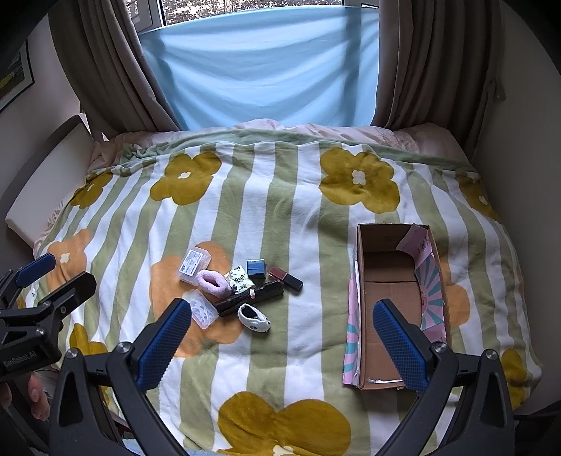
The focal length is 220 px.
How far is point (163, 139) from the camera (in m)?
0.765
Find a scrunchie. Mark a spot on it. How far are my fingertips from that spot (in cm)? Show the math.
Where the fingertips would meet: pixel (281, 298), depth ≈ 12.9 cm
Scrunchie: pixel (212, 282), depth ≈ 41.7 cm
Forward = object depth − fingertip depth = 41.7 − 12.9 = 28.8 cm
Right of the fingertips ≈ -13.8 cm
Down from the fingertips ≈ 5.2 cm
Straight-line distance = √(forward² + right² + down²) = √(28.8² + (-13.8)² + 5.2²) = 32.4 cm
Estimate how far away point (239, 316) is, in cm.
37.6
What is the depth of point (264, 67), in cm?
71.8
